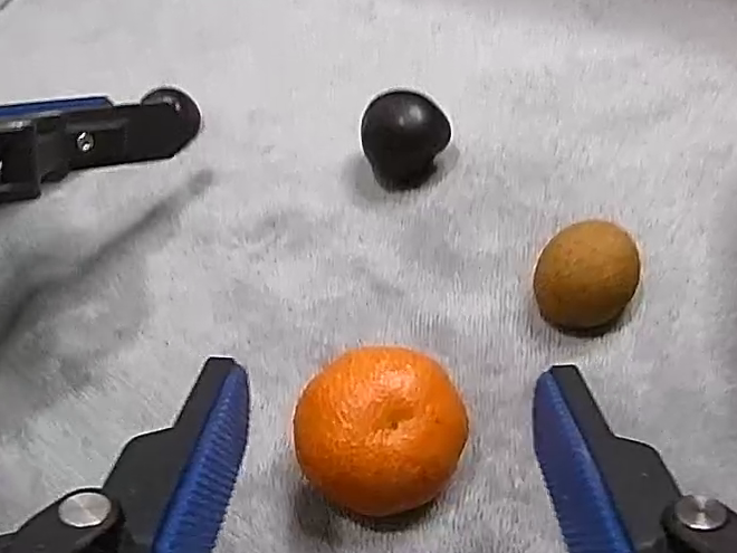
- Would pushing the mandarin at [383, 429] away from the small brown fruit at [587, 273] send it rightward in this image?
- no
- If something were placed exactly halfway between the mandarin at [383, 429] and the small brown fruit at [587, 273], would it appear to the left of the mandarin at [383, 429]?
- no
